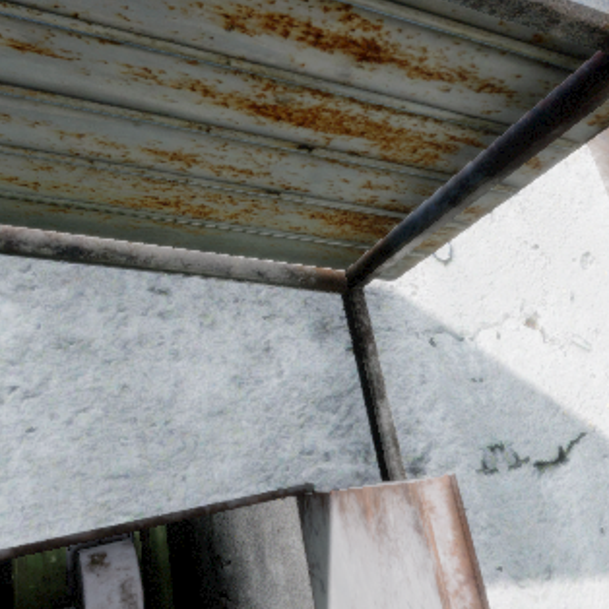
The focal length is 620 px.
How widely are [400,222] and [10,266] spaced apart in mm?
1289

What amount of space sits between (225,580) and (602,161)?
344 inches

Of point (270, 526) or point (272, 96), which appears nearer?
point (272, 96)

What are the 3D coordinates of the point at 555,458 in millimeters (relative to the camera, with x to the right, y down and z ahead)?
(1043, 623, 2613)

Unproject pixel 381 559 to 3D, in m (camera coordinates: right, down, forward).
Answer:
(0.16, 0.52, 1.36)

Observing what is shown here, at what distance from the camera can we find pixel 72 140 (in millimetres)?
1547

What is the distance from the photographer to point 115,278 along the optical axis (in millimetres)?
2180

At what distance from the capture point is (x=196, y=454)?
210 cm

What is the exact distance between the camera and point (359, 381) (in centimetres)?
240

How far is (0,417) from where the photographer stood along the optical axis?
193cm

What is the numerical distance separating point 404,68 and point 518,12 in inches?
12.1

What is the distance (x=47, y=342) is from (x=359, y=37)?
141 cm

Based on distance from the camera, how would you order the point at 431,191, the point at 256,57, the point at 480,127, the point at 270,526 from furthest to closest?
the point at 270,526
the point at 431,191
the point at 480,127
the point at 256,57

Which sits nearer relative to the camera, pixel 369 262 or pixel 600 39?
pixel 600 39

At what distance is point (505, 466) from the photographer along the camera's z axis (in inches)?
99.0

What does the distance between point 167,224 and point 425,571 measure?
1311 mm

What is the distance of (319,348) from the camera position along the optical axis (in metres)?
2.38

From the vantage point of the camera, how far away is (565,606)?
7.94 feet

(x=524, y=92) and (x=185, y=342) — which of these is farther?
(x=185, y=342)

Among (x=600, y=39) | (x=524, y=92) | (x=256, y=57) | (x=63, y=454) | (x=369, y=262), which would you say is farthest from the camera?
(x=369, y=262)

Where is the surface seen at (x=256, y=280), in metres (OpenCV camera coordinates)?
(-0.17, -0.10, 2.25)

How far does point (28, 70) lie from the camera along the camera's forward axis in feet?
4.26

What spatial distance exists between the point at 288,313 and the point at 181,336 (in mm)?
414
